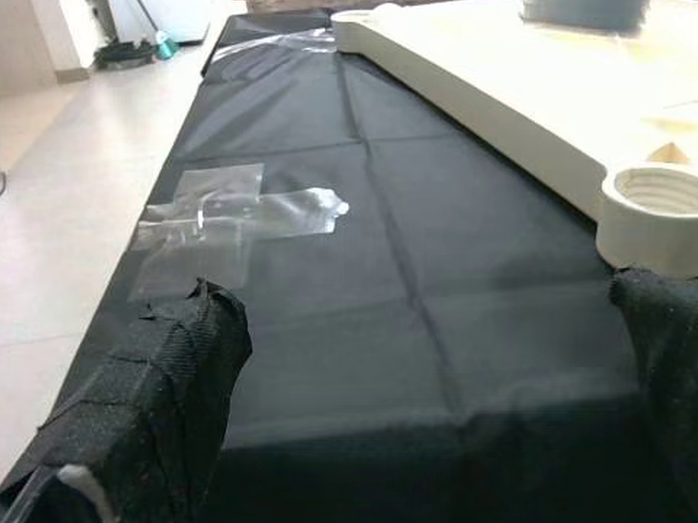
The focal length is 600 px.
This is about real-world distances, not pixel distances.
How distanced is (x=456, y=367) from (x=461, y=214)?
0.420 feet

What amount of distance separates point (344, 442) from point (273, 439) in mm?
25

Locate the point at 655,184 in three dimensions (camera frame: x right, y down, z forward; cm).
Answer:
(15.4, -3.9, 28.7)

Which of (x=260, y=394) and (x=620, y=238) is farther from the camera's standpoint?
(x=620, y=238)

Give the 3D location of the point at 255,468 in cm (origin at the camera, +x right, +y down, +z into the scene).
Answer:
(-3.2, 7.3, 21.1)

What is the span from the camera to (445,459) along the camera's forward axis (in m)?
0.211

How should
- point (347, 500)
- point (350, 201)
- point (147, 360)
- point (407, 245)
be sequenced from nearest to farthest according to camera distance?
1. point (147, 360)
2. point (347, 500)
3. point (407, 245)
4. point (350, 201)

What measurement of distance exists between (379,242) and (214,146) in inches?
7.89

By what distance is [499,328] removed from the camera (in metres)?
0.253

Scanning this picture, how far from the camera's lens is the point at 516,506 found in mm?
220

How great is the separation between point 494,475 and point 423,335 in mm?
64

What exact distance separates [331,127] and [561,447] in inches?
13.09

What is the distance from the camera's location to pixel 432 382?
23.0cm

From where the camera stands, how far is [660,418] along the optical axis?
8.6 centimetres

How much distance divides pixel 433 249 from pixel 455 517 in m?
0.137

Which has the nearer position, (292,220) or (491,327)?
(491,327)

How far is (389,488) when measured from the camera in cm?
21.4

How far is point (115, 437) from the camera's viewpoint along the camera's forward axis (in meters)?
0.064

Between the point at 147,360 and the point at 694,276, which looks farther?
the point at 694,276

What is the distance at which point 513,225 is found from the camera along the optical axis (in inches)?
12.84

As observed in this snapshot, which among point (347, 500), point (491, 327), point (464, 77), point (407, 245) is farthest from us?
point (464, 77)

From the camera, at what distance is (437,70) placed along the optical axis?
48.8 cm

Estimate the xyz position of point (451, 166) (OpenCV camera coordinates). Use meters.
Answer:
(0.070, -0.064, 0.400)
